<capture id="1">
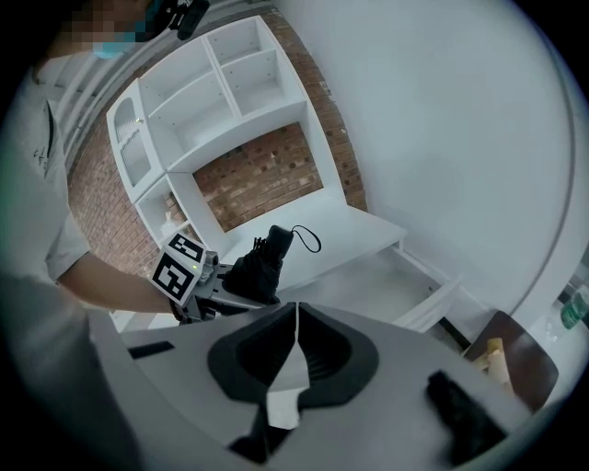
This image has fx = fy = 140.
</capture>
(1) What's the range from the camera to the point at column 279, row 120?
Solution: 56.7 cm
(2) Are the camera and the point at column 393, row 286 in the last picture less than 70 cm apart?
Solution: yep
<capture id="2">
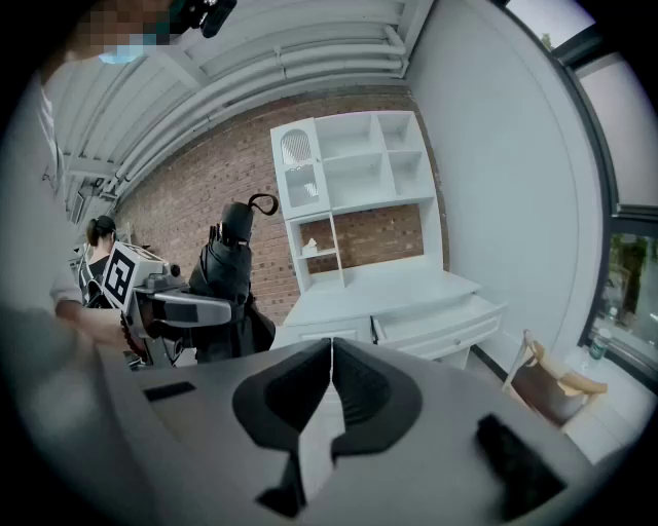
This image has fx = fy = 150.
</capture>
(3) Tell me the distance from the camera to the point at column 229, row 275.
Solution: 16.2 cm
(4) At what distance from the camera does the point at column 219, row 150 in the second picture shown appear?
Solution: 115.1 cm
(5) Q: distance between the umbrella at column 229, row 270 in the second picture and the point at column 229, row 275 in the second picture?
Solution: 0.6 cm
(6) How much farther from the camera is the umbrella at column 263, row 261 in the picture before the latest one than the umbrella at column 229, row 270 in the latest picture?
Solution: 4.7 cm
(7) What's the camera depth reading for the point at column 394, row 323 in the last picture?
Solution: 67.1 cm
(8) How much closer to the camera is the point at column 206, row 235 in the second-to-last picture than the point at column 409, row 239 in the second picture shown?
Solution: 60.8 cm
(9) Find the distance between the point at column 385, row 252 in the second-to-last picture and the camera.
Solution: 39.2 cm
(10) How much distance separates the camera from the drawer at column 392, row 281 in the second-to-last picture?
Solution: 34.1 cm
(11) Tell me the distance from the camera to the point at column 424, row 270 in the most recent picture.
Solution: 101.5 cm
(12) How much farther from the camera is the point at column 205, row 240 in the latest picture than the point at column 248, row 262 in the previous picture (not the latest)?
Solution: 109.8 cm
